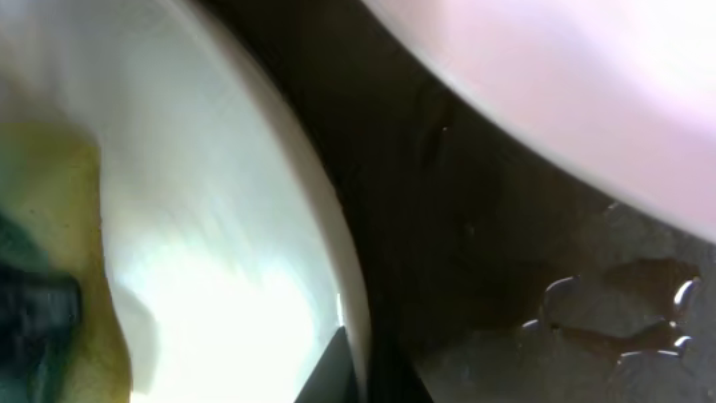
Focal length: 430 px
pixel (308, 364) depth (from camera)	114 mm.
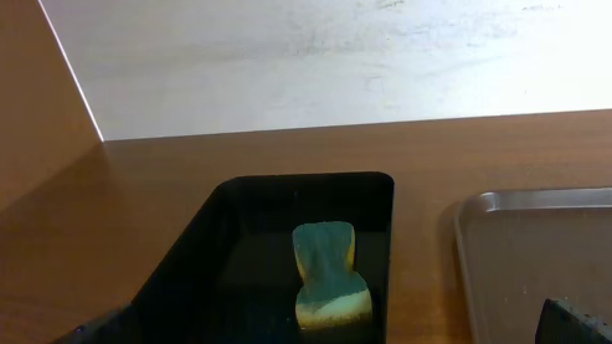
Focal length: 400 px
pixel (143, 263) depth (from camera)	421 mm.
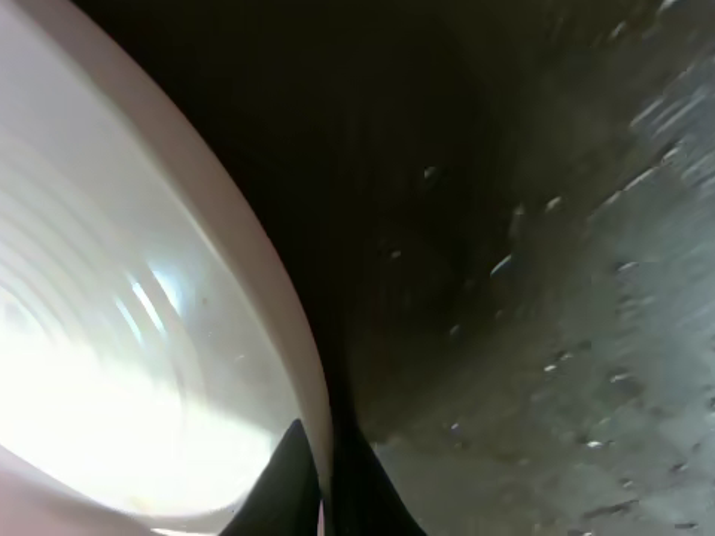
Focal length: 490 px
pixel (714, 371) depth (from camera)	70 mm.
